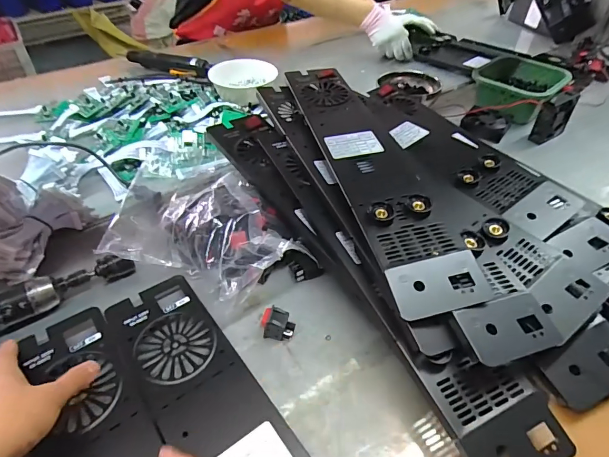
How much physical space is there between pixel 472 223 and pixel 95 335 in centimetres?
44.5

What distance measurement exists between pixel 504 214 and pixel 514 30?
1.087 metres

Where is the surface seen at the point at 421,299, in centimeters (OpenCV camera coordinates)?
(11.1, 6.7, 38.5)

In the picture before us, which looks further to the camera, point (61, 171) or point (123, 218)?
point (61, 171)

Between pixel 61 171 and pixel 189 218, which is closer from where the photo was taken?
pixel 189 218

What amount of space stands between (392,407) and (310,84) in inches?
19.67

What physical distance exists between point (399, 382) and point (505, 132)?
0.565m

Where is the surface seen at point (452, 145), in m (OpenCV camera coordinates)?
(0.225, -0.127, 0.618)

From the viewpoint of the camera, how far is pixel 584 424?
38.9 cm

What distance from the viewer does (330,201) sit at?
49.1cm

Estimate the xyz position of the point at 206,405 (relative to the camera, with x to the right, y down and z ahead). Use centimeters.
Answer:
(-9.3, 16.7, 38.4)

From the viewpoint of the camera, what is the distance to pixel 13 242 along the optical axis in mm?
479

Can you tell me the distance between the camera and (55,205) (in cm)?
54.4

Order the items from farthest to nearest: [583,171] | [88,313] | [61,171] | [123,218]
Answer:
[583,171]
[61,171]
[123,218]
[88,313]

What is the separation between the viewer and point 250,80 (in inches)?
35.06

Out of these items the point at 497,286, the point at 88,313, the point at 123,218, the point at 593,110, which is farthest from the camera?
the point at 593,110

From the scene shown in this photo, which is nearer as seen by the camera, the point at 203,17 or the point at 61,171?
the point at 61,171

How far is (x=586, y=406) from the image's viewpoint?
0.388 m

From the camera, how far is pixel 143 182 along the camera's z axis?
2.051 ft

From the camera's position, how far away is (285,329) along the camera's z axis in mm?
441

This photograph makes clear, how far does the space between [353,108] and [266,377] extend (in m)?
0.414

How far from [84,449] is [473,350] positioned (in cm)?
35.6

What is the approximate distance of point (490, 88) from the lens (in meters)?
0.809
